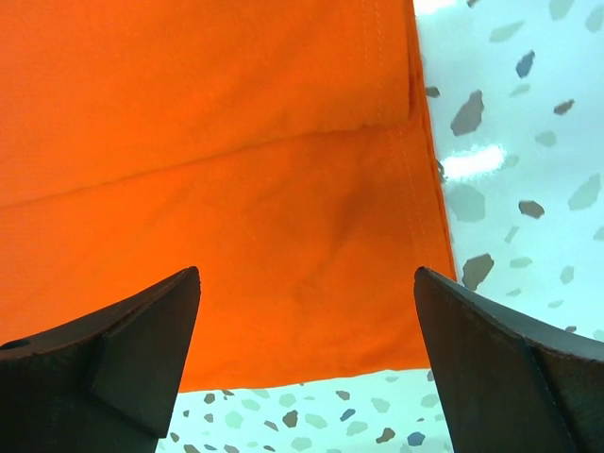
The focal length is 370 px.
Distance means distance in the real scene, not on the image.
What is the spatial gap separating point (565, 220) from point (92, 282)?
0.304 metres

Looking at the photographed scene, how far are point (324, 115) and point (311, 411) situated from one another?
0.716 feet

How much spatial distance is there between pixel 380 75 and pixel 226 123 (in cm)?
8.5

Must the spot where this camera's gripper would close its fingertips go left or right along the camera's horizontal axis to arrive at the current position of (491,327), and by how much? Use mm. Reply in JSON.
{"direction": "right", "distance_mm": 44}

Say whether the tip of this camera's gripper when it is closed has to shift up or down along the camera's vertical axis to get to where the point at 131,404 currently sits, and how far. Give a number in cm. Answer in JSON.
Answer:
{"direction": "down", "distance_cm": 2.5}

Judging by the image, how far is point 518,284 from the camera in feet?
0.703

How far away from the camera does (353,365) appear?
25.6 centimetres

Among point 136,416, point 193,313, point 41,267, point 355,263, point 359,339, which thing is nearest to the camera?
point 136,416

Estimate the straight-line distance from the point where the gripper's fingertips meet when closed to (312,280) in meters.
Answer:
0.087

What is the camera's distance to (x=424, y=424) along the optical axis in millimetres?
269

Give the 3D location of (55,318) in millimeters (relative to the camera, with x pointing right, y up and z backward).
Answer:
(-203, -69, -292)

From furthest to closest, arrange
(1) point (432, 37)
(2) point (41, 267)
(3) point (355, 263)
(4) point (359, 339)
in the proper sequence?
(2) point (41, 267) → (4) point (359, 339) → (3) point (355, 263) → (1) point (432, 37)

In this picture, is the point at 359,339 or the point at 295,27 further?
the point at 359,339

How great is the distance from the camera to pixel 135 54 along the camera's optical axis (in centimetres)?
19.9

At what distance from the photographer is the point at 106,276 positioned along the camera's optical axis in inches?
10.27

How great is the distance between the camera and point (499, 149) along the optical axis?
188mm

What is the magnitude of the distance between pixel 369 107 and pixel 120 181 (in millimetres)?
157

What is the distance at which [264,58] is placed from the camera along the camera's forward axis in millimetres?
188

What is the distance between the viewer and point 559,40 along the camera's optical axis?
0.542 ft

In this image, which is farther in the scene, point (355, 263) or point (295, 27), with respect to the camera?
point (355, 263)

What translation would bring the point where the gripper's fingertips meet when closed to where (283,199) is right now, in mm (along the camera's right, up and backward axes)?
(-14, 37, -67)

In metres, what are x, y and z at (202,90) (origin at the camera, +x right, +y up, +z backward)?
(-0.058, 0.077, -0.199)

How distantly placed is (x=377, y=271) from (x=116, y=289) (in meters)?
0.184

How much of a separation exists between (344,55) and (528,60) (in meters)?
0.085

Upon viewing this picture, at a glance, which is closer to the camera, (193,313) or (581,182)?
(193,313)

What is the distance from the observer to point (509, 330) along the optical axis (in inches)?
3.28

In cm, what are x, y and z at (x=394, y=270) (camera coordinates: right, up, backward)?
(5.1, -2.3, -22.3)
